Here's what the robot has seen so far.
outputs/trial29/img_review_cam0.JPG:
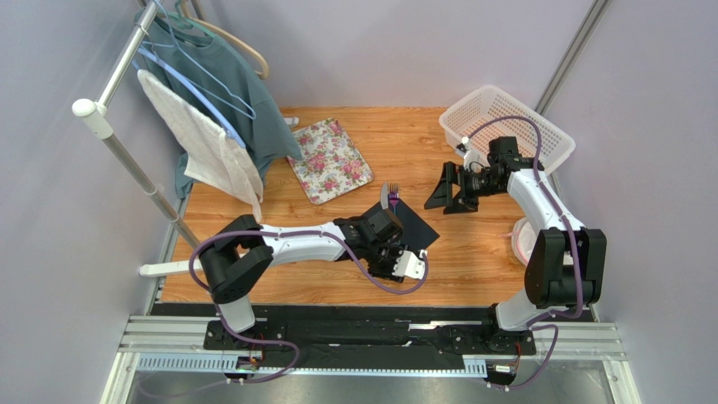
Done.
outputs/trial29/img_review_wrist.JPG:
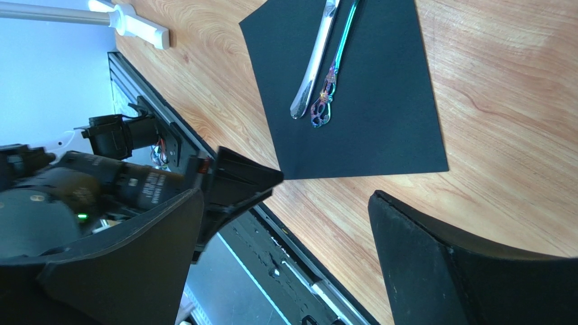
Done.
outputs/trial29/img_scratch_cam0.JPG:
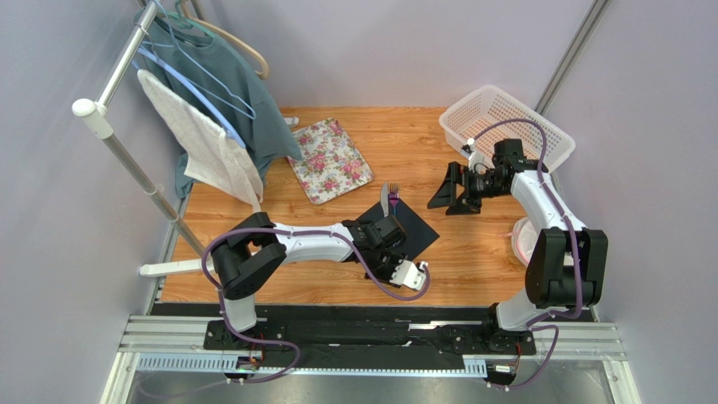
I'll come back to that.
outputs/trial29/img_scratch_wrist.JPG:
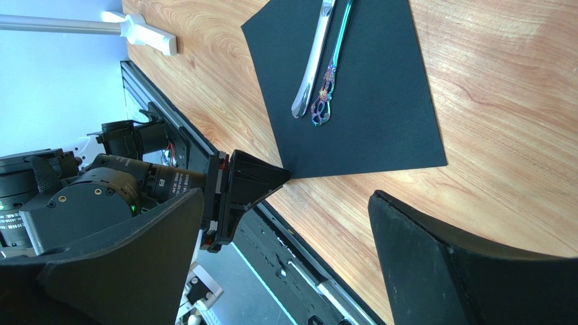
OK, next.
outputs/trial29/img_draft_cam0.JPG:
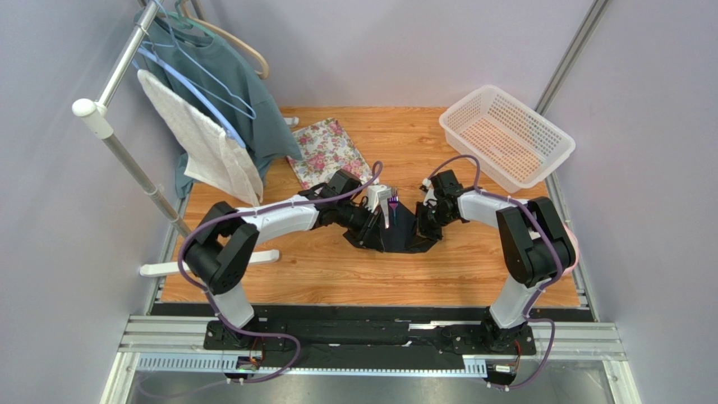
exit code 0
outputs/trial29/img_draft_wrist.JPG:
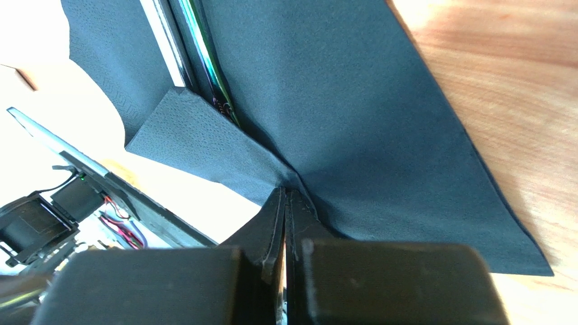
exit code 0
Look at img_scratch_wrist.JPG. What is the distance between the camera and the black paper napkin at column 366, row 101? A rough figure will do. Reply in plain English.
Roughly 26 centimetres.

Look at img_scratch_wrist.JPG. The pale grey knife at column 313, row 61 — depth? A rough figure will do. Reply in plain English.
It's 29 centimetres away.

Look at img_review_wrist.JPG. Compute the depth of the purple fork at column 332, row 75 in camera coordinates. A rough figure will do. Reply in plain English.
Looks like 27 centimetres.

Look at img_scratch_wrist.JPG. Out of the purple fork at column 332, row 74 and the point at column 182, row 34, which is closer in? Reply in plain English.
The purple fork at column 332, row 74, by the look of it.

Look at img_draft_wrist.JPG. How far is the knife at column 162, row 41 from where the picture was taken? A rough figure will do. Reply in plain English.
That's 12 centimetres.

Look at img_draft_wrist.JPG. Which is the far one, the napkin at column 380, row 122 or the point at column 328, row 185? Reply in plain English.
The point at column 328, row 185 is the more distant one.

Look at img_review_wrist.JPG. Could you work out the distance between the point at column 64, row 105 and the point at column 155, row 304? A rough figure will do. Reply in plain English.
Approximately 90 centimetres.

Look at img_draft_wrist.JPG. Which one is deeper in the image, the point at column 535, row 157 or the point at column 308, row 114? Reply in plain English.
The point at column 308, row 114, I'd say.

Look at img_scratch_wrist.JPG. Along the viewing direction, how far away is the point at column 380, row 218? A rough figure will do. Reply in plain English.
I'd estimate 13 centimetres.

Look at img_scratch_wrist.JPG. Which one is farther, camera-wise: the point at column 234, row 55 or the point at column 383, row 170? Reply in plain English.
I'd go with the point at column 234, row 55.

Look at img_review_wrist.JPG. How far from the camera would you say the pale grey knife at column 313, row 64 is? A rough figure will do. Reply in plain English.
Depth: 28 centimetres.

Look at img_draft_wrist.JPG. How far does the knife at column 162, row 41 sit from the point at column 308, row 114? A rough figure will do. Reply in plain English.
Just about 7 centimetres.

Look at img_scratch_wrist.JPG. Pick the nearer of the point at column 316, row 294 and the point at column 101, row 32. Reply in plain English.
The point at column 316, row 294 is nearer the lens.

